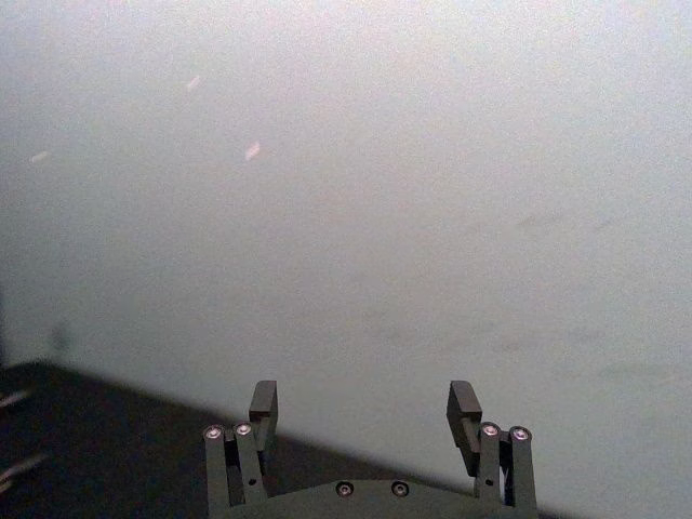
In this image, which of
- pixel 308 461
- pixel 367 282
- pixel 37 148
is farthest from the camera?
pixel 37 148

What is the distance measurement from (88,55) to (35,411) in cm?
51.9

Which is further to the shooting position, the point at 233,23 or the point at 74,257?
the point at 74,257

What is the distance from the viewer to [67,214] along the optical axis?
67.7 cm

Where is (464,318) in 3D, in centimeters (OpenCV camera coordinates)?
(11.8, 5.7, 41.7)

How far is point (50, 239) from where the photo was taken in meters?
0.714

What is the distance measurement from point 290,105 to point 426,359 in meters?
0.306

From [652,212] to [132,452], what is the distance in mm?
603

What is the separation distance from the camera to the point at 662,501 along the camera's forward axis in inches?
14.64

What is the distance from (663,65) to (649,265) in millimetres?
150

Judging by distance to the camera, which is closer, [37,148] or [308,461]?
[308,461]

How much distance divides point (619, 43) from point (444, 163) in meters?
0.155

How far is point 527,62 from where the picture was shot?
0.346m

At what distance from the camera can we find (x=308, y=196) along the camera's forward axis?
1.536 ft

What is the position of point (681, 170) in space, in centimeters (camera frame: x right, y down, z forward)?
(25.3, -6.7, 31.6)

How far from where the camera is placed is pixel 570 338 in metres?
0.377

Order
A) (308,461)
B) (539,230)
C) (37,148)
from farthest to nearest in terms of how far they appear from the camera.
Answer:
(37,148)
(308,461)
(539,230)

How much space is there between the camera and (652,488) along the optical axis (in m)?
0.373

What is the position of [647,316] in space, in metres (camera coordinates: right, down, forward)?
(0.249, 0.046, 0.347)

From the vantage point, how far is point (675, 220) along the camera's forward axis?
0.324 meters

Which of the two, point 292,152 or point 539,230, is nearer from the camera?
point 539,230

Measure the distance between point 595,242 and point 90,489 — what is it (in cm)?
56.5

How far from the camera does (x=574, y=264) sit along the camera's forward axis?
1.189 ft
